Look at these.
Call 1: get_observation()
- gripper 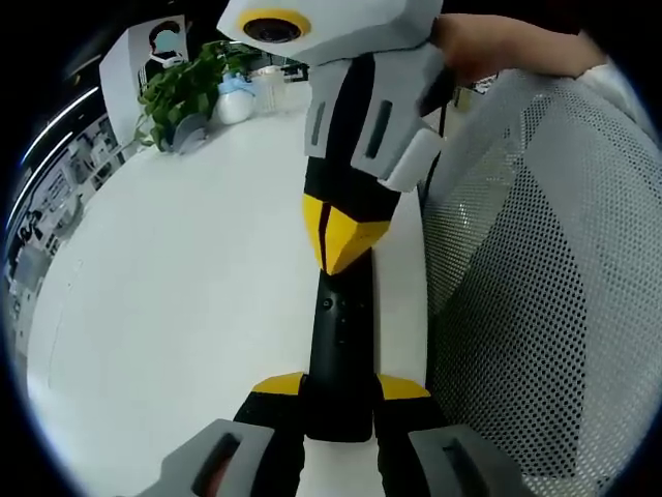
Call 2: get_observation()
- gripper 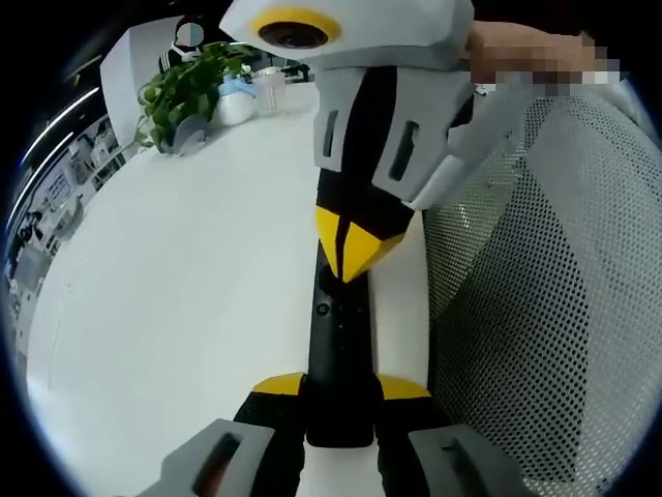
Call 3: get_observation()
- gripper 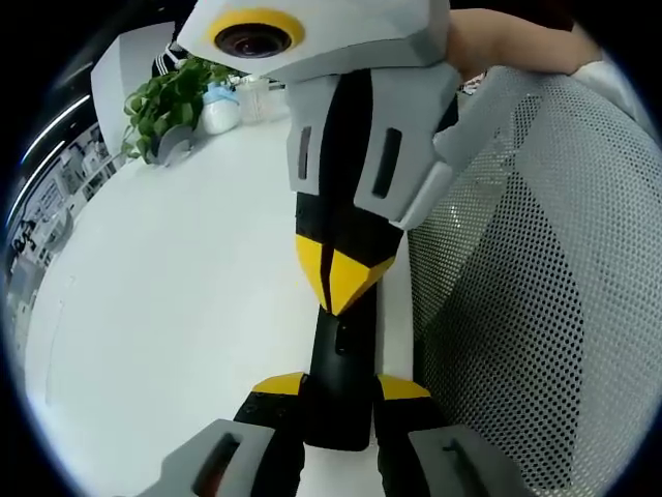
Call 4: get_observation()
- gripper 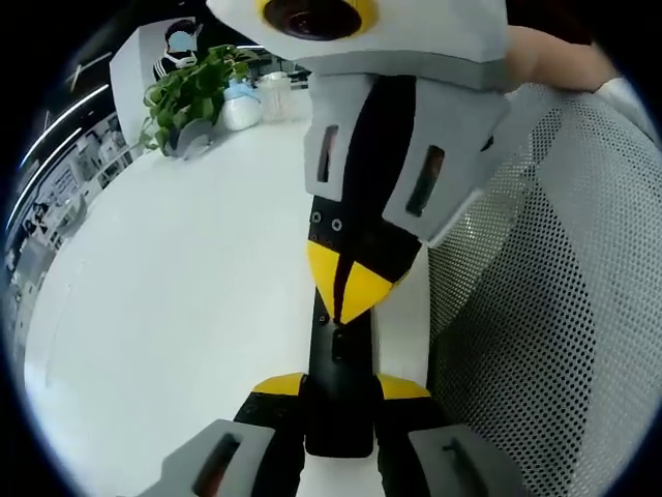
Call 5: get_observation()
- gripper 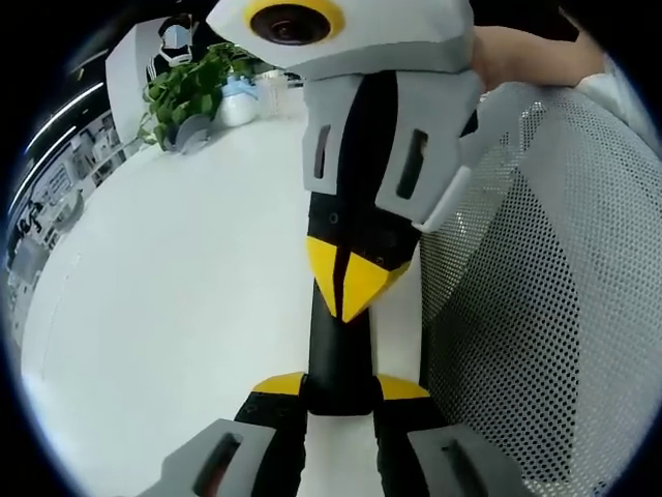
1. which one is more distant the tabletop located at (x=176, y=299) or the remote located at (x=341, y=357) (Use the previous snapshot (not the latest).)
The tabletop
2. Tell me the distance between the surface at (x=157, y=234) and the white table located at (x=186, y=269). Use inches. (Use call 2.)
4 inches
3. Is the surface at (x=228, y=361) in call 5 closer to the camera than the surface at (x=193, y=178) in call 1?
Yes
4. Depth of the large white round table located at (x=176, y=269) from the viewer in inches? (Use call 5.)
7 inches
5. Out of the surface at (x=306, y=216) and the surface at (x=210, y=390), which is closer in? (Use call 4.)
The surface at (x=210, y=390)
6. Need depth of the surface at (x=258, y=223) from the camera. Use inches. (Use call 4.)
8 inches
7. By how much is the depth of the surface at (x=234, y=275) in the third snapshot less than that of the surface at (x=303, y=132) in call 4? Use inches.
9 inches
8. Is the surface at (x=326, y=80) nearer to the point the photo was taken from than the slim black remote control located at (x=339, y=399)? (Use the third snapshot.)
Yes
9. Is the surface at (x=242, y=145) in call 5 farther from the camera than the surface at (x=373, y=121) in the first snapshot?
Yes
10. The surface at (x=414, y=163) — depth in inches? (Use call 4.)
3 inches
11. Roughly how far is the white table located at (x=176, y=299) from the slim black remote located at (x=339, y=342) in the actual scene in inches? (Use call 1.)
6 inches
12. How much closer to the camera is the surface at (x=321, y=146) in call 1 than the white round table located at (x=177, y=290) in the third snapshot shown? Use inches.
2 inches
